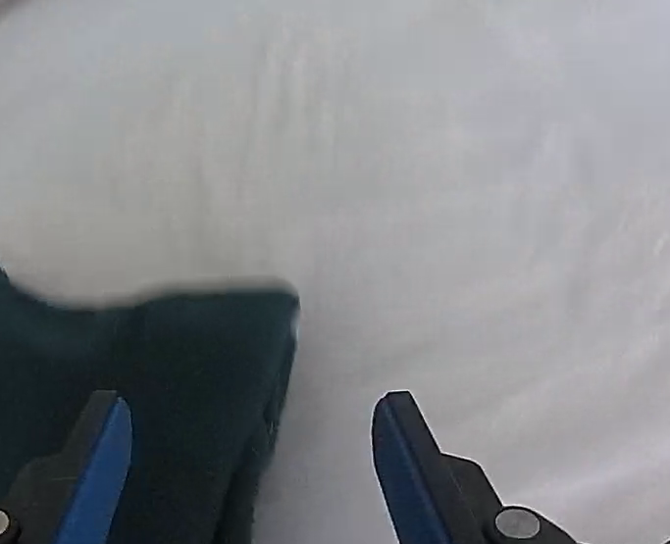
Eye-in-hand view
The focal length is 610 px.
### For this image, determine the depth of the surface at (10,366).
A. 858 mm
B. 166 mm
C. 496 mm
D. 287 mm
D.

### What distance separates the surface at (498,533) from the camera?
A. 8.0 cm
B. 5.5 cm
A.

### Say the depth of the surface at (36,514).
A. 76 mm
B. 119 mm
A.

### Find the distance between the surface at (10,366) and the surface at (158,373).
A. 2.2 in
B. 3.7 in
B.

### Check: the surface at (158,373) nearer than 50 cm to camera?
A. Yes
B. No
A.

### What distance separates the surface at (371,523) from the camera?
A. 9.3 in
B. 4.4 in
A.

